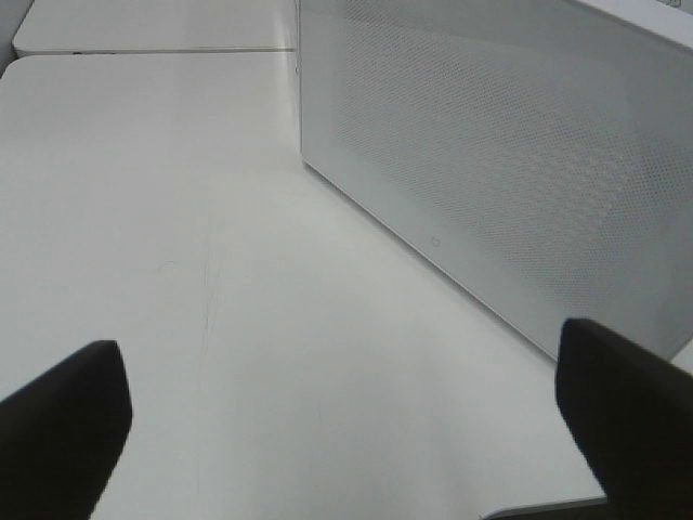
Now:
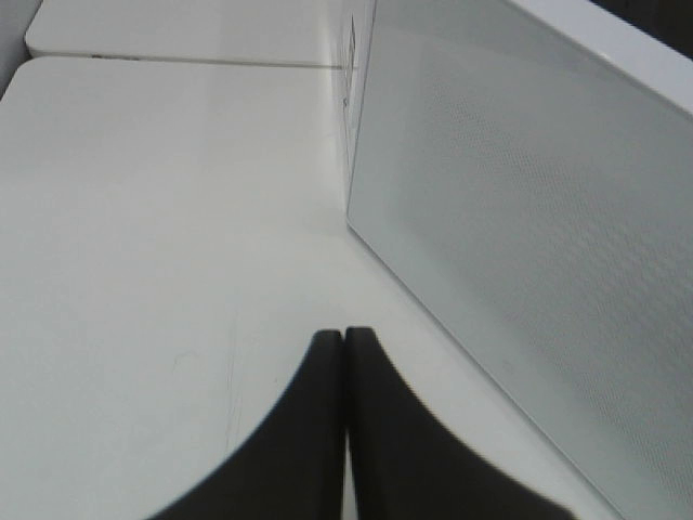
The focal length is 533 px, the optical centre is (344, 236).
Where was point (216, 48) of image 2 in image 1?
[182, 40]
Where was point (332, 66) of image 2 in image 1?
[287, 49]
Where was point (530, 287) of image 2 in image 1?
[437, 157]
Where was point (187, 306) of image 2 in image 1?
[166, 231]
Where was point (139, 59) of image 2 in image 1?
[115, 52]
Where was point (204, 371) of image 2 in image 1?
[183, 276]
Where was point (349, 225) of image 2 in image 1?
[304, 162]
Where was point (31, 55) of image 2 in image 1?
[19, 56]
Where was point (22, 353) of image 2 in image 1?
[24, 273]
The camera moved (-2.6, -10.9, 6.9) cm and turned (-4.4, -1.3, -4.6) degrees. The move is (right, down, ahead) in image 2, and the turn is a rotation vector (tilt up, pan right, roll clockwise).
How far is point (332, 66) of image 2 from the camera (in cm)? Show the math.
Match in image 1: (287, 49)
Lens distortion: small
Corrected for the turn = (287, 49) rotated by (4.4, 1.3, 4.6) degrees = (315, -2)
Disparity in y = -2 − 66 = -68 px
Pixels from centre = -2 − 236 = -238 px
Depth = (focal length × move down − pixels from centre × move ahead) ÷ disparity = (533 × (-10.9) − (-238) × 6.9) ÷ (-68) = (-5809.7 − (-1642.2)) ÷ (-68) = -4167.5 ÷ (-68) = 61.3 cm
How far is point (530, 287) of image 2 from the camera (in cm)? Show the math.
Match in image 1: (437, 157)
Lens distortion: small
Corrected for the turn = (437, 157) rotated by (4.4, 1.3, 4.6) degrees = (459, 123)
Disparity in y = 123 − 287 = -164 px
Pixels from centre = 123 − 236 = -113 px
Depth = (focal length × move down − pixels from centre × move ahead) ÷ disparity = (533 × (-10.9) − (-113) × 6.9) ÷ (-164) = (-5809.7 − (-779.7)) ÷ (-164) = -5030 ÷ (-164) = 30.7 cm
